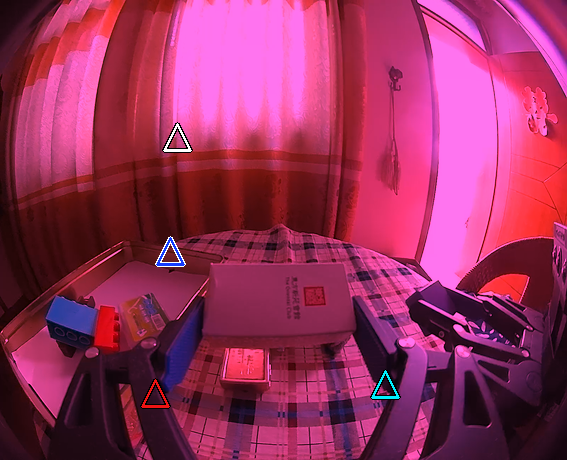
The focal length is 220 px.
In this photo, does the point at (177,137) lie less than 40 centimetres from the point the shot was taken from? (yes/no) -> no
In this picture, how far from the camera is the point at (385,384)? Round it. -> approx. 6 centimetres
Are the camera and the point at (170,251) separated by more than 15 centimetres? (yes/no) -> yes
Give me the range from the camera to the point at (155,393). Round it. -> approx. 5 centimetres
